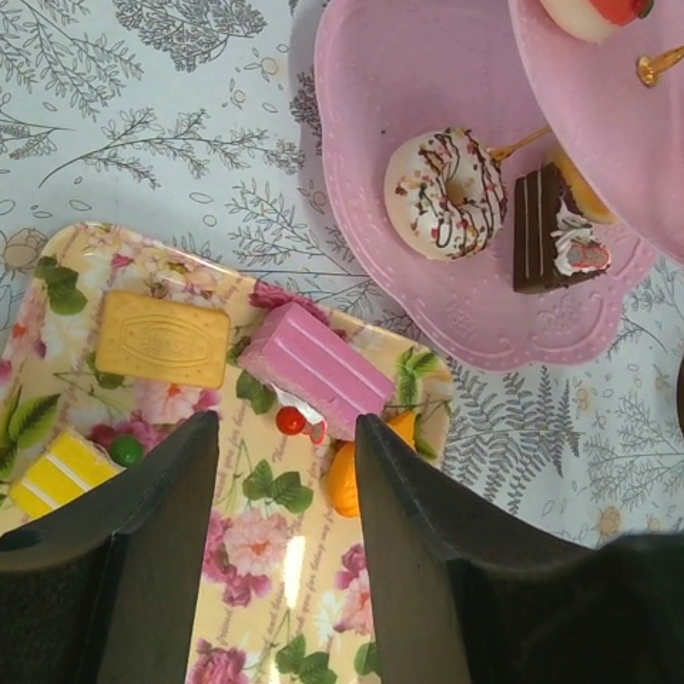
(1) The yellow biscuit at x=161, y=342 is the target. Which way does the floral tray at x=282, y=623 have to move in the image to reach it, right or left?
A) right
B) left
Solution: B
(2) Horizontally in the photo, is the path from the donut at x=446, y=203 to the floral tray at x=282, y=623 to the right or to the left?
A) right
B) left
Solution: B
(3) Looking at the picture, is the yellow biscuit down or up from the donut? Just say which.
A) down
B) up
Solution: A
